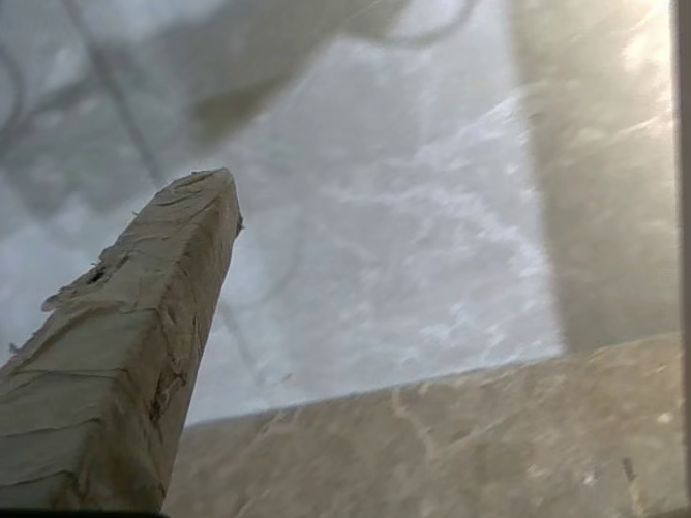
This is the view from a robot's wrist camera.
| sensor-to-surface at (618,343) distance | 26.5 inches |
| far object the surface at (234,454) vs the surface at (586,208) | The surface at (234,454) |
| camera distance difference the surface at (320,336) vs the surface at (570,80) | 6.5 inches |
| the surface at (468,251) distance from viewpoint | 24.6 inches |
